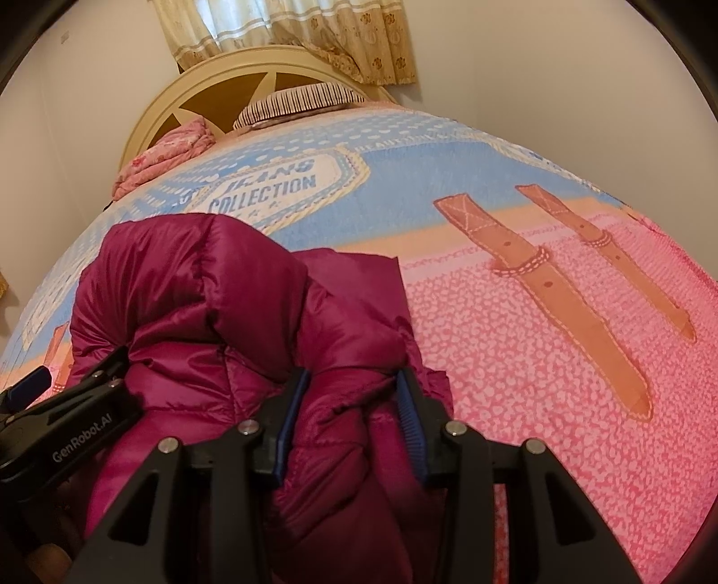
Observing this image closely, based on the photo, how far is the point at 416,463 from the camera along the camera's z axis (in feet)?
0.230

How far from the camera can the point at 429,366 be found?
5.45 inches

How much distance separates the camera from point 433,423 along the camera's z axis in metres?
0.077

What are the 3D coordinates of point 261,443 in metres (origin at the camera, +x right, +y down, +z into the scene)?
(-0.025, 0.038, 0.069)

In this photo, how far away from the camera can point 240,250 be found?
0.108m

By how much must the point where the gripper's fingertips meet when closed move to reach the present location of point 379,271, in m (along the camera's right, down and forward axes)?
(0.014, -0.056, 0.018)

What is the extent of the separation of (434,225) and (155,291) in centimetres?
22.1

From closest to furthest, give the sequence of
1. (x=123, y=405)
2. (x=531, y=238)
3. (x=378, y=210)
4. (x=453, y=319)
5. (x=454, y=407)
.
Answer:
(x=123, y=405) < (x=454, y=407) < (x=453, y=319) < (x=531, y=238) < (x=378, y=210)

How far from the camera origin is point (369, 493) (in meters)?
0.074

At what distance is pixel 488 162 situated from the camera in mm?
345

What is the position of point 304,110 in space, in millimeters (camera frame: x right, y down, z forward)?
(-215, -900, 1023)

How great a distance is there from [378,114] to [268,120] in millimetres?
577

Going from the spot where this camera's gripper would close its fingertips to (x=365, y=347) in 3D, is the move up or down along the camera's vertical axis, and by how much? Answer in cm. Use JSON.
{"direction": "up", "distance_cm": 2.0}

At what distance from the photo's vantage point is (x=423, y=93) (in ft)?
4.306

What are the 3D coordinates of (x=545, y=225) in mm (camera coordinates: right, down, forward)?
(187, -80, 212)

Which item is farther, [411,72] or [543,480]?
[411,72]

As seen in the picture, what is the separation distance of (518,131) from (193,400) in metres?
1.743

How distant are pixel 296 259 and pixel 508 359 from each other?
12.1 centimetres

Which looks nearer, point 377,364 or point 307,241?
point 377,364

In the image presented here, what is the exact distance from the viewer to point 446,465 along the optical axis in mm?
63

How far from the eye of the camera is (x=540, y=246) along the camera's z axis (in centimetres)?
19.0

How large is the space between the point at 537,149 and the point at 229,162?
4.667ft

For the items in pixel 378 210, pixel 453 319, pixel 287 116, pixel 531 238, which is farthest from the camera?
pixel 287 116

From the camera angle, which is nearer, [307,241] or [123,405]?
[123,405]

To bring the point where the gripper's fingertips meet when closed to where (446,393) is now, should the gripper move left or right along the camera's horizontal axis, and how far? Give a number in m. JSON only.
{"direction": "right", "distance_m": 0.043}

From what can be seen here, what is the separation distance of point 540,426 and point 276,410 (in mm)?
117

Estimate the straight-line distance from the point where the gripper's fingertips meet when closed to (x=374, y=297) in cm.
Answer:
4.4
